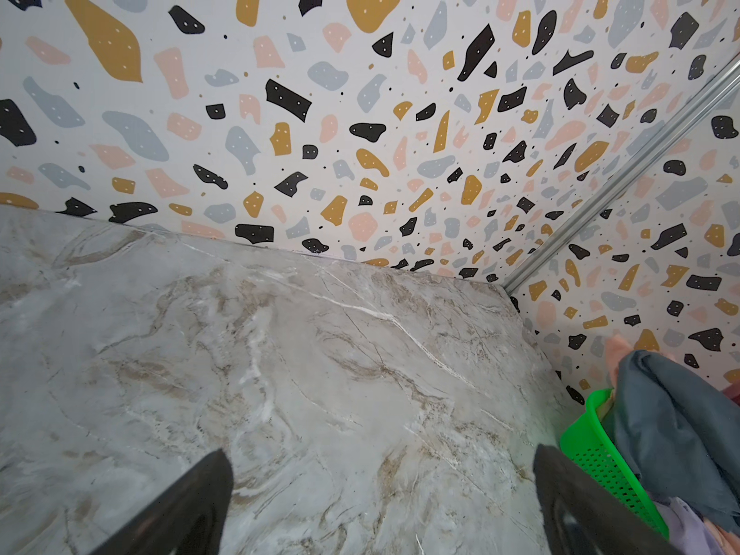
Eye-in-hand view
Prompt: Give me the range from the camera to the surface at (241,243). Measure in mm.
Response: 501 millimeters

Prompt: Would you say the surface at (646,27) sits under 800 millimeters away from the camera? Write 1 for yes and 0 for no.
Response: 1

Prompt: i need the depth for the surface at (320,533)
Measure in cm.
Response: 28.5 centimeters

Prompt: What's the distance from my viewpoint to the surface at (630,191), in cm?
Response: 64.8 centimeters

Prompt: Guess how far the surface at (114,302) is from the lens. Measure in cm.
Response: 33.6 centimeters

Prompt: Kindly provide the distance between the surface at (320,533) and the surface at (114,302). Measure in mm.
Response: 300 millimeters

